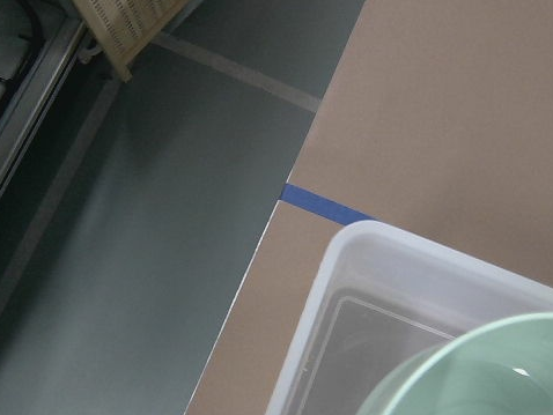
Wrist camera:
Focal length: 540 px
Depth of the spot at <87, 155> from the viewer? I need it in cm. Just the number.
116.4
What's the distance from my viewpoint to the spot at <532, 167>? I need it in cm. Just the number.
28.5
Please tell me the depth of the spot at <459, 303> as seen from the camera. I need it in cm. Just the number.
26.3
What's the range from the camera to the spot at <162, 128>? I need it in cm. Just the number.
117.5
